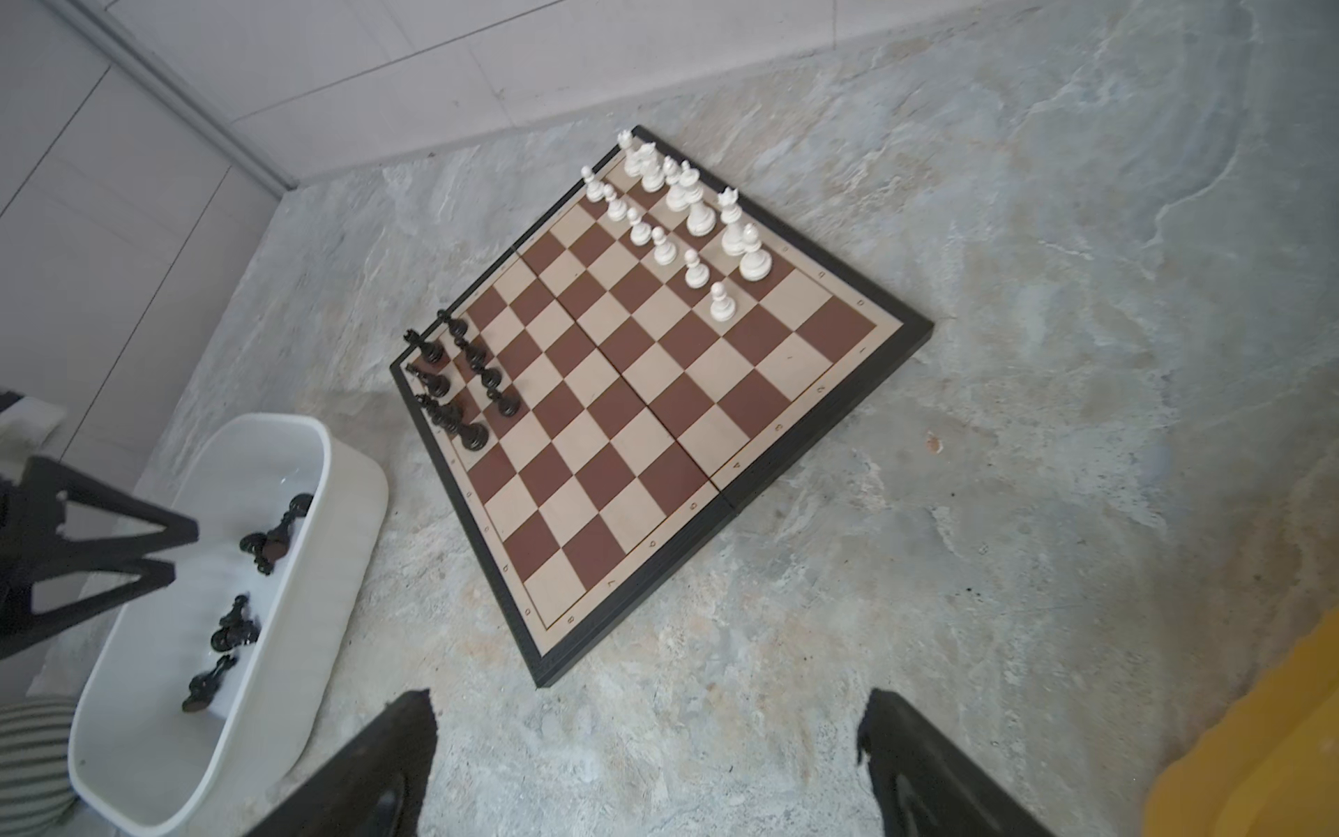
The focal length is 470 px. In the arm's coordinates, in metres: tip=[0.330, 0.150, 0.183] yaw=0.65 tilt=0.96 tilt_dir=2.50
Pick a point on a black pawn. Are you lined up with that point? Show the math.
Black pawn: at (434, 381)
Going straight down, the gripper lands at: (762, 700)
Offset right in the image ≈ -0.221 m
Offset up in the image ≈ 0.205 m
Image right, in the arm's axes = (cos(yaw), sin(yaw)) = (cos(0.65), sin(0.65)) = (0.796, 0.605)
Image up, in the arm's axes = (-sin(yaw), cos(yaw)) = (-0.605, 0.796)
Move = offset right × image right + offset up × image up = -0.221 × (0.796, 0.605) + 0.205 × (-0.605, 0.796) = (-0.300, 0.029) m
Target = tip + move = (0.330, 0.150) + (-0.300, 0.029) = (0.030, 0.179) m
Length of the move = √((-0.300)² + 0.029²) = 0.301 m
Lined up (within 0.02 m)? 0.301 ≥ 0.02, so no
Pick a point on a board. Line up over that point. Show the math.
Board: at (671, 405)
Going straight down, the gripper lands at: (762, 700)
Offset right in the image ≈ -0.036 m
Offset up in the image ≈ 0.156 m
Image right, in the arm's axes = (cos(yaw), sin(yaw)) = (cos(0.65), sin(0.65)) = (0.796, 0.605)
Image up, in the arm's axes = (-sin(yaw), cos(yaw)) = (-0.605, 0.796)
Move = offset right × image right + offset up × image up = -0.036 × (0.796, 0.605) + 0.156 × (-0.605, 0.796) = (-0.123, 0.102) m
Target = tip + move = (0.330, 0.150) + (-0.123, 0.102) = (0.207, 0.252) m
Length of the move = √((-0.123)² + 0.102²) = 0.160 m
Lined up before the move (within 0.02 m)? 0.160 ≥ 0.02, so no
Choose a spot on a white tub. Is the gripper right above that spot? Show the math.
White tub: at (155, 759)
Going straight down, the gripper lands at: (762, 700)
Offset right in the image ≈ -0.412 m
Offset up in the image ≈ -0.035 m
Image right, in the arm's axes = (cos(yaw), sin(yaw)) = (cos(0.65), sin(0.65)) = (0.796, 0.605)
Image up, in the arm's axes = (-sin(yaw), cos(yaw)) = (-0.605, 0.796)
Move = offset right × image right + offset up × image up = -0.412 × (0.796, 0.605) + (-0.035) × (-0.605, 0.796) = (-0.307, -0.277) m
Target = tip + move = (0.330, 0.150) + (-0.307, -0.277) = (0.023, -0.127) m
Length of the move = √((-0.307)² + (-0.277)²) = 0.413 m
Lined up (within 0.02 m)? 0.413 ≥ 0.02, so no
